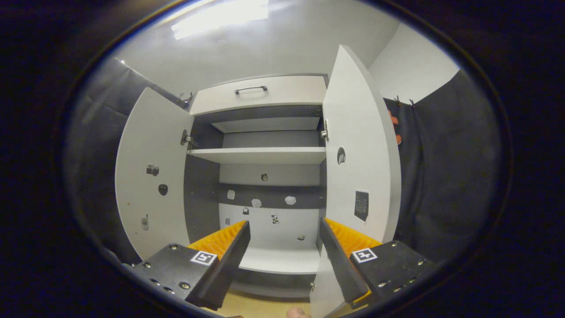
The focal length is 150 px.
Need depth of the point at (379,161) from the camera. Roughly 4.8 inches.
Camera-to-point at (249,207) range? Roughly 25.7 inches.
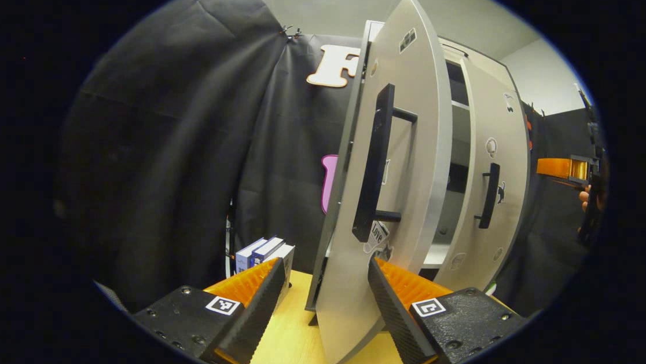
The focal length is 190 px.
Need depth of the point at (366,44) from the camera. Roughly 13.5 inches.
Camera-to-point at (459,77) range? Roughly 14.4 inches.
